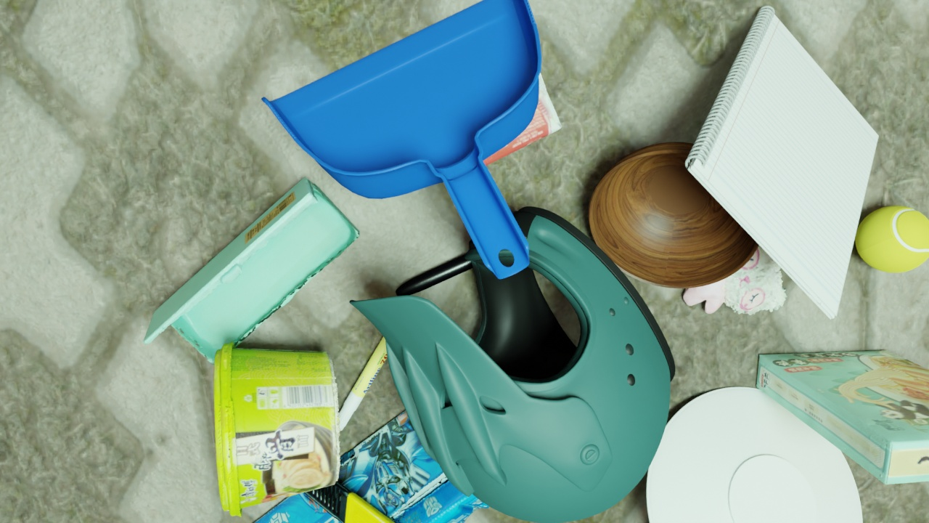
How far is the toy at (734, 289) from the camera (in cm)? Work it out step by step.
Edges: (688, 305), (770, 259)
Real span ≈ 9.3 cm
Span in pixels = √((770 - 688)² + (305 - 259)²) = 94 px
Focal length ≈ 670 px
Depth = focal length · real span / span in pixels = 670 · 9.3 / 94 = 66.3 cm
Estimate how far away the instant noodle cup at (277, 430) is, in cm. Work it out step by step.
Edges: (231, 343), (231, 515)
Real span ≈ 15.1 cm
Span in pixels = 515 - 343 = 172 px
Depth = focal length · real span / span in pixels = 670 · 15.1 / 172 = 58.8 cm
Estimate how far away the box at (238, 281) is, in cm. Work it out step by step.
Edges: (144, 343), (318, 188)
Real span ≈ 20.2 cm
Span in pixels = √((318 - 144)² + (343 - 188)²) = 233 px
Depth = focal length · real span / span in pixels = 670 · 20.2 / 233 = 58.1 cm
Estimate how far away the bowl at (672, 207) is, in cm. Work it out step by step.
Edges: (626, 156), (712, 283)
Real span ≈ 14.0 cm
Span in pixels = √((712 - 626)² + (283 - 156)²) = 153 px
Depth = focal length · real span / span in pixels = 670 · 14.0 / 153 = 61.3 cm
